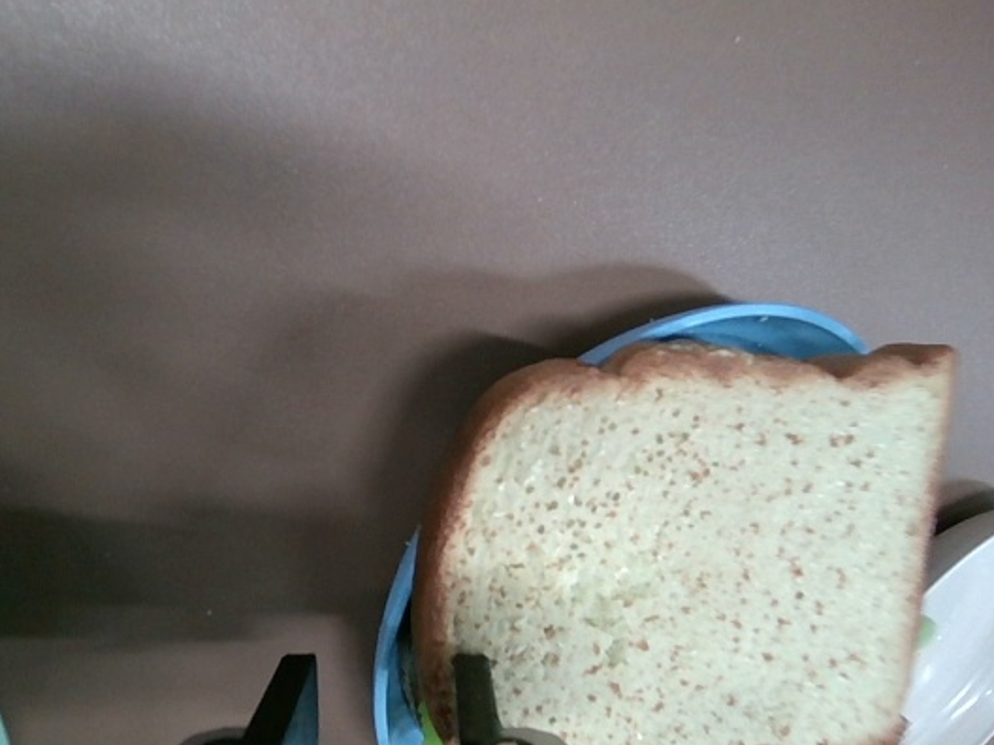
- the slice left/right of gripper: Right
- the blue plate at column 793, row 332 lateral offset from jaws: Right 11.7 centimeters
- gripper advance to level with the blue plate at column 793, row 332: 5.6 centimeters
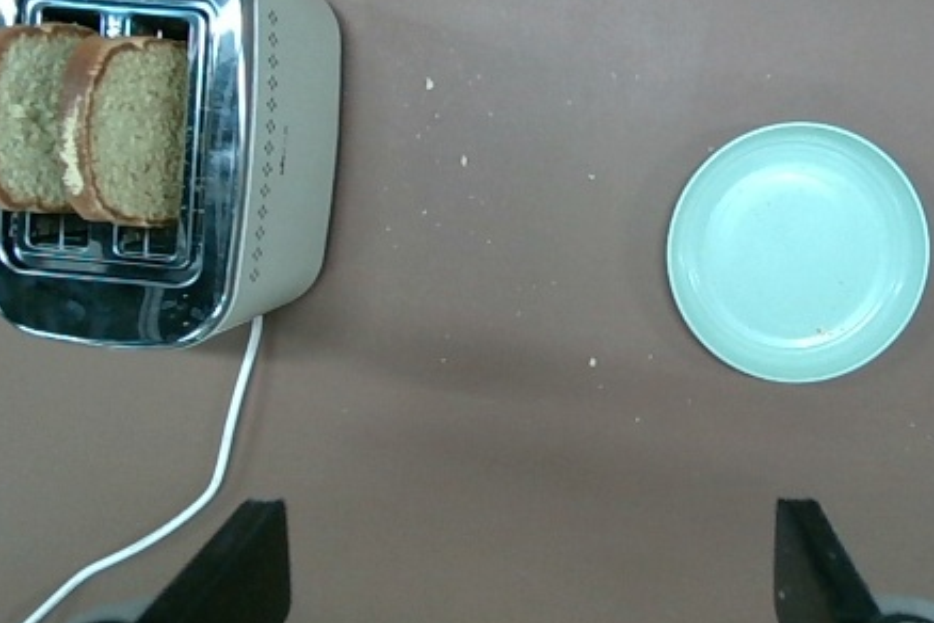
- the slice at column 13, row 71 left/right of gripper: Left
- gripper advance to level with the slice at column 13, row 71: 28.4 centimeters
